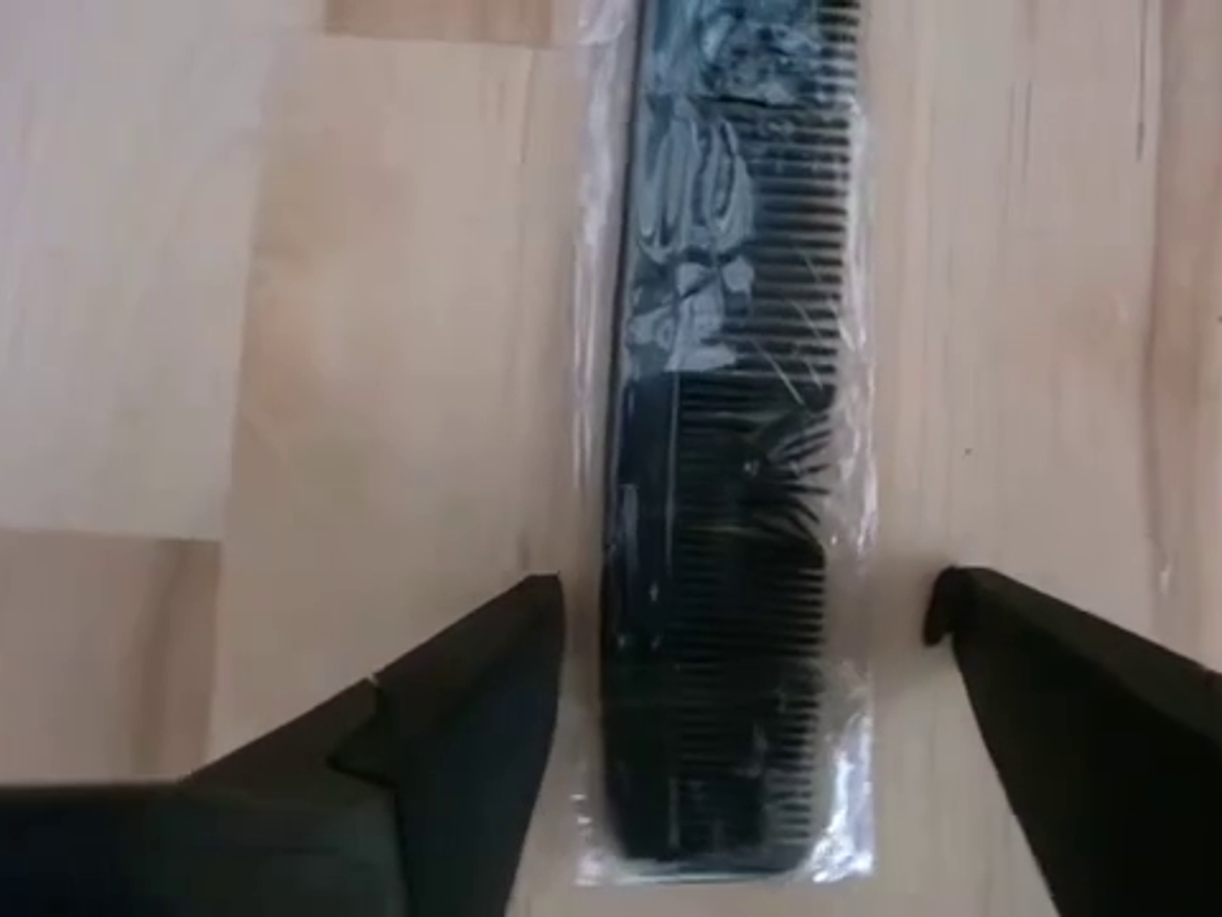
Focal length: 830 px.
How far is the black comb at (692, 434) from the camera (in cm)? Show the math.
True size ≈ 2.5 cm
Edge pixels: (612, 431), (830, 441)
Size in pixels = √((830 - 612)² + (441 - 431)²) = 218 px
Depth = focal length · true size / size in pixels = 830 · 2.5 / 218 = 9.5 cm
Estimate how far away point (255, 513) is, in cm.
9.7
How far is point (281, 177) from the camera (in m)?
0.098
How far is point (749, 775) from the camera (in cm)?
9.6
